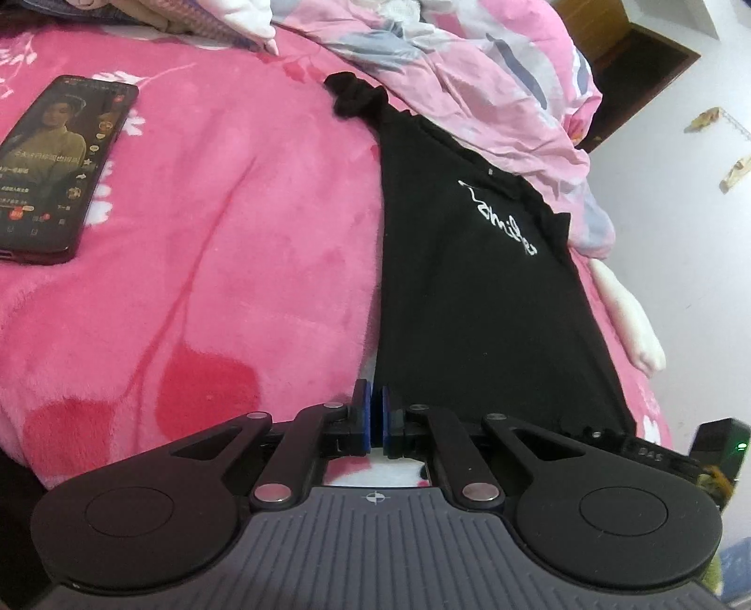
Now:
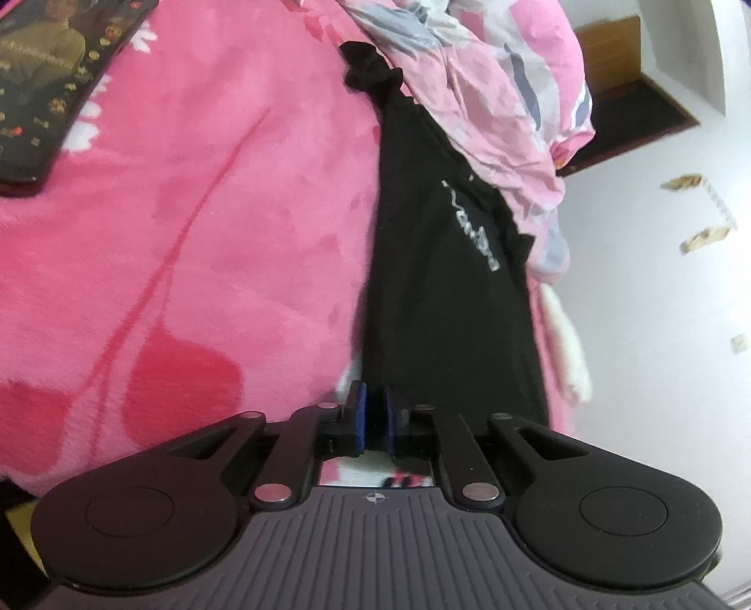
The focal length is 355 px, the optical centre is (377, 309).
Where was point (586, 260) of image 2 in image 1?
[635, 227]
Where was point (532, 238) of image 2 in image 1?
[567, 216]
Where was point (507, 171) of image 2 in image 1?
[525, 156]
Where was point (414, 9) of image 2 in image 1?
[388, 26]
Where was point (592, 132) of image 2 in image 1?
[598, 95]
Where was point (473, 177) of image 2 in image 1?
[492, 170]
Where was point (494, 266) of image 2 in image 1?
[531, 251]
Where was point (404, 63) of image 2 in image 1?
[393, 80]
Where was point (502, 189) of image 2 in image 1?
[525, 174]
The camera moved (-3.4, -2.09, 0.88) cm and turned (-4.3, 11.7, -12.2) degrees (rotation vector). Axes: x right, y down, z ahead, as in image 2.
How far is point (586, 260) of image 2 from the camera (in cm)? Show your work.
In image 1: (635, 227)
Lens distortion: too large to triangulate
Depth: about 175.0 cm
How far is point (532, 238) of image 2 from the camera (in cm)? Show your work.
In image 1: (567, 216)
Lens distortion: too large to triangulate
Depth: about 69.0 cm
